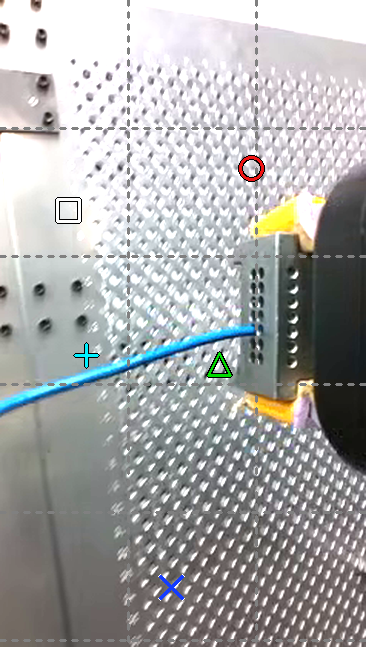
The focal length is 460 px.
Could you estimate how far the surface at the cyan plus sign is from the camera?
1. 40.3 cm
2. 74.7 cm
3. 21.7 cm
1. 40.3 cm
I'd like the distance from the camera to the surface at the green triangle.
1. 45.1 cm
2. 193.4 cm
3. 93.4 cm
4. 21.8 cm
1. 45.1 cm
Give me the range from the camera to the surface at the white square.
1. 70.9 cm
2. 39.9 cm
2. 39.9 cm
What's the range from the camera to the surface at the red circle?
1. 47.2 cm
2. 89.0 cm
1. 47.2 cm
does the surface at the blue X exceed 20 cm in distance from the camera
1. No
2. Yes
2. Yes
